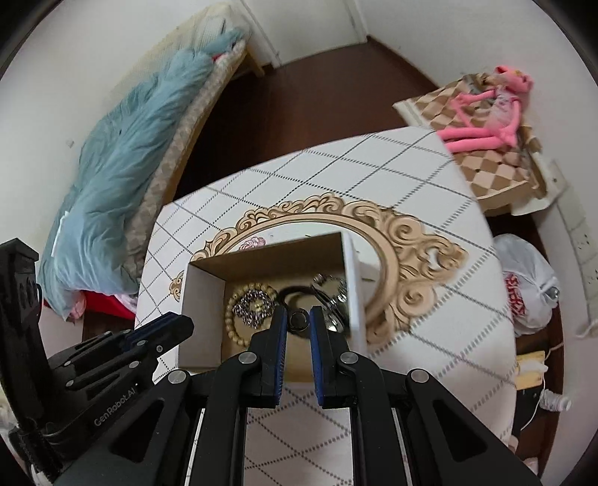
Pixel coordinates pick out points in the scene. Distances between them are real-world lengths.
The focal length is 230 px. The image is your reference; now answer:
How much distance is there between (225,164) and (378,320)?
124.2 centimetres

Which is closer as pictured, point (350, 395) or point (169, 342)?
point (350, 395)

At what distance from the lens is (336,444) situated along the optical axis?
0.170 m

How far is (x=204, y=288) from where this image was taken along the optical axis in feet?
0.831

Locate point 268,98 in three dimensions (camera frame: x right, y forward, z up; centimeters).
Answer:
(-20.5, 138.1, 112.1)

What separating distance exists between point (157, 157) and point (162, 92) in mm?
420

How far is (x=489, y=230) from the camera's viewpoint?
0.191 metres

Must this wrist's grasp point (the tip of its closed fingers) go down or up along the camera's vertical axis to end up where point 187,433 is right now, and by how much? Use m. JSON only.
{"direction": "down", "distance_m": 0.017}

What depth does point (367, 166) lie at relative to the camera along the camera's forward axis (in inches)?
11.12

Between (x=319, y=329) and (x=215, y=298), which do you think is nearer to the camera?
(x=319, y=329)

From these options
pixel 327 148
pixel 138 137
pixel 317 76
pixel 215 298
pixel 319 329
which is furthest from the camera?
pixel 317 76

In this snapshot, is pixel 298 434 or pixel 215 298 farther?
pixel 215 298

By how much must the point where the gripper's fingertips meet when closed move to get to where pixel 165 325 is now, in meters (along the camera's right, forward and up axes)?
(-0.098, 0.015, -0.016)

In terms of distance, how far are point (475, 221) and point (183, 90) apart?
1.018 m

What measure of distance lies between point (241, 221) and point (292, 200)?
82 millimetres

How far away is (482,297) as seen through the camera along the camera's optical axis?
6.75 inches

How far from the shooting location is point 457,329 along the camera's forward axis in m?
0.173

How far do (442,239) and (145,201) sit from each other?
2.221ft

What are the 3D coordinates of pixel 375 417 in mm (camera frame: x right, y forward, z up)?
(22, 50, -45)

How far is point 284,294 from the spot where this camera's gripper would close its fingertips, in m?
0.105

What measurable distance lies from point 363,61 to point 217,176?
1.382 m

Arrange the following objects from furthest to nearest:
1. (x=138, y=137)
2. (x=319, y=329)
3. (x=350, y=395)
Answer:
1. (x=138, y=137)
2. (x=319, y=329)
3. (x=350, y=395)

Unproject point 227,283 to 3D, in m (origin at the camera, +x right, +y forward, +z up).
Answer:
(-0.091, 0.289, -0.038)

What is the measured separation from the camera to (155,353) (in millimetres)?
121

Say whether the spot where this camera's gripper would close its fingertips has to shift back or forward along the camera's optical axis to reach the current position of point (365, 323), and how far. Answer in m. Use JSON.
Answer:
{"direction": "forward", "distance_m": 0.083}

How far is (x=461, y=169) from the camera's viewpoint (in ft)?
1.485

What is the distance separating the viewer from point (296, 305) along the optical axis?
246 mm
